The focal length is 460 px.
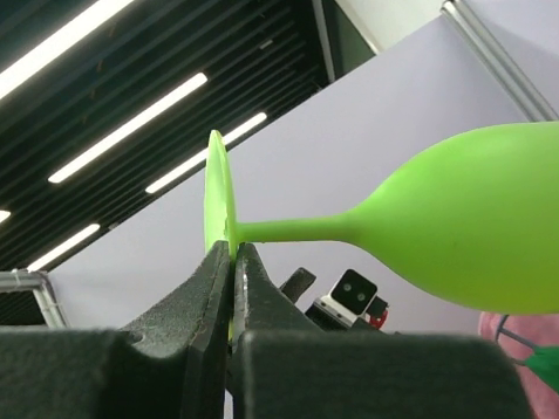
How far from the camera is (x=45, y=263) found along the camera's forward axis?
369.5 cm

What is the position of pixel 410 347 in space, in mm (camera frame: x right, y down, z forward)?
(9, 10, 34)

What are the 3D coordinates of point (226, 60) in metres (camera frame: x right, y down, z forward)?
(-0.327, -0.921, 2.769)

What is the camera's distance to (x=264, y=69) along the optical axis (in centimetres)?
312.8

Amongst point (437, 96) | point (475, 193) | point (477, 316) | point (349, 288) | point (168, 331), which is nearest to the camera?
point (168, 331)

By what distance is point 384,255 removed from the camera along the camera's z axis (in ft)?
0.542

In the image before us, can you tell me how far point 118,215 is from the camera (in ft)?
12.428

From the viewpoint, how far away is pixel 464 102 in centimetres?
86.9

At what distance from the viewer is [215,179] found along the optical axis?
0.547 ft

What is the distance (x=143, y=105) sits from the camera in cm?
268.0

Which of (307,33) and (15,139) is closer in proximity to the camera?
(15,139)

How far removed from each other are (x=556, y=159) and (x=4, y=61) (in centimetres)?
217.4

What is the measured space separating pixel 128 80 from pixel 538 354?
232.3cm

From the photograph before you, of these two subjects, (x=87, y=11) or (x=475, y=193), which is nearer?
(x=475, y=193)

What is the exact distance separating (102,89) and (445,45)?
6.460ft

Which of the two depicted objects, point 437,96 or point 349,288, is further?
point 437,96

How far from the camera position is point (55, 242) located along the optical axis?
362.3 cm

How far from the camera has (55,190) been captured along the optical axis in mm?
2961

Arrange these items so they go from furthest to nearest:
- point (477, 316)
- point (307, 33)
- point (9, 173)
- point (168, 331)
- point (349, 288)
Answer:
point (307, 33), point (9, 173), point (477, 316), point (349, 288), point (168, 331)

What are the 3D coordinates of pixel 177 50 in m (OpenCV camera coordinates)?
(-0.549, -0.854, 2.396)

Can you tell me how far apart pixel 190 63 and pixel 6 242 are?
6.380ft

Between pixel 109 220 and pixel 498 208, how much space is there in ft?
12.912

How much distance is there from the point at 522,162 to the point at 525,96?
79.9 cm
